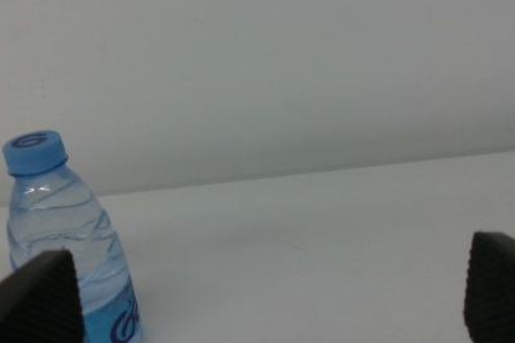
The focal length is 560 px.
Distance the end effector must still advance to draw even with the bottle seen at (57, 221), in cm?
18.8 centimetres
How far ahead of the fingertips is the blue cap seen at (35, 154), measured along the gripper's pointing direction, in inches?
7.9 inches
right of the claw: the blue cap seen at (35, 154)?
no
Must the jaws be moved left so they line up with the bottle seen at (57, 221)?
yes
